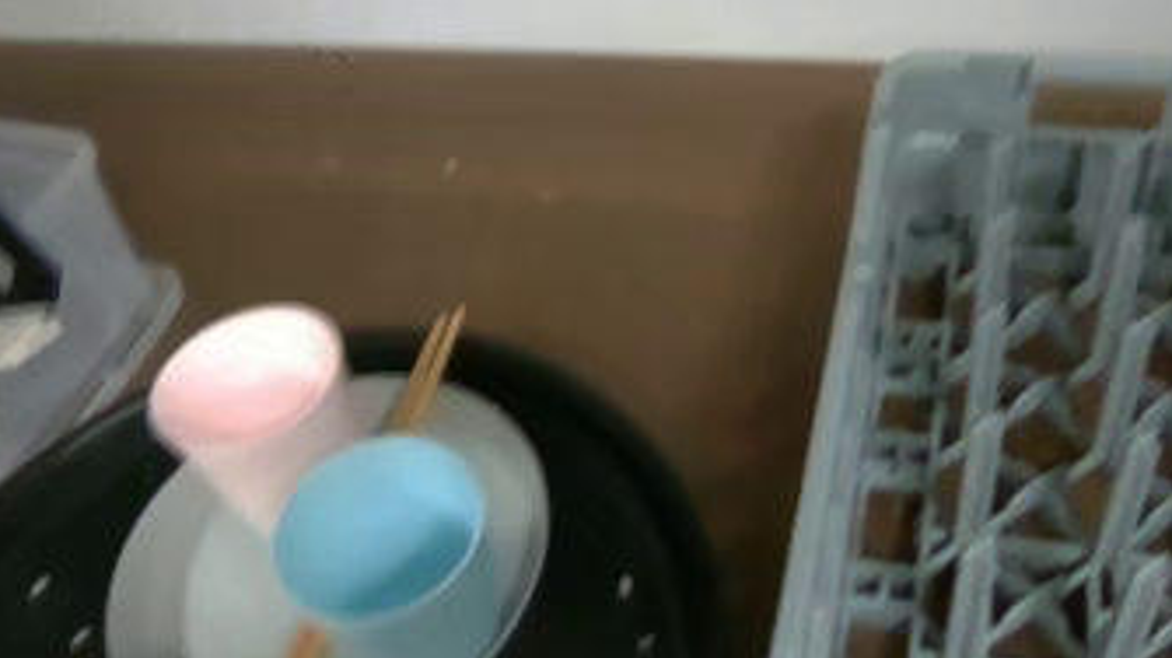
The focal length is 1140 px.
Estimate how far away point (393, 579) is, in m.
0.445
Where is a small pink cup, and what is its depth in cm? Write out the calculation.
Pixel: (250, 411)
Opposite edges: (198, 468), (334, 327)
Span in the image = √((334 - 198)² + (468 - 327)²) = 196 px
True span ≈ 7.8 cm
Depth = focal length · true span / span in the image = 1140 · 7.8 / 196 = 45.4 cm
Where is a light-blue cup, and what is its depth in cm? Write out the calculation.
Pixel: (383, 551)
Opposite edges: (320, 468), (484, 645)
Span in the image = √((484 - 320)² + (645 - 468)²) = 241 px
True span ≈ 8.9 cm
Depth = focal length · true span / span in the image = 1140 · 8.9 / 241 = 42.1 cm
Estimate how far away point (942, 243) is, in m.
0.583
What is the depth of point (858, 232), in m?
0.463
